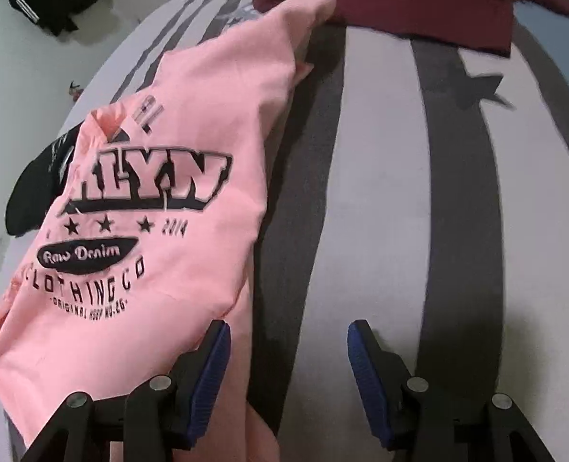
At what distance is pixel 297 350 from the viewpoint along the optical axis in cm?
14.9

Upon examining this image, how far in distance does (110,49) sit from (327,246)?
2511mm

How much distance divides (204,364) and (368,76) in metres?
0.241

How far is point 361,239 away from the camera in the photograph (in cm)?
16.4

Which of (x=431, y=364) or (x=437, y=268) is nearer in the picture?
(x=431, y=364)

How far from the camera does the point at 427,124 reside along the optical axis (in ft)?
0.597

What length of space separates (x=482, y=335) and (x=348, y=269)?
3.24 inches

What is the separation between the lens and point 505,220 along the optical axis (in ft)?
0.439

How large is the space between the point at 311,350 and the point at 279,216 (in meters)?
0.086

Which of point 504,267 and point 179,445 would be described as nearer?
point 179,445

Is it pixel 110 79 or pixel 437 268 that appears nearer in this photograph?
pixel 437 268

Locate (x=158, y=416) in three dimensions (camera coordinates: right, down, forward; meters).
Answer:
(-0.034, 0.048, 0.061)

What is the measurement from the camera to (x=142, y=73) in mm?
462

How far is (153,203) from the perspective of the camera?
189mm

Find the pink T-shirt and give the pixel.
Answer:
(172, 158)

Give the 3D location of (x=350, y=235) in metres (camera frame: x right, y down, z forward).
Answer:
(0.038, 0.002, 0.167)

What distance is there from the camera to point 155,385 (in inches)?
2.88

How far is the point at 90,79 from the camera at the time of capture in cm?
159.4
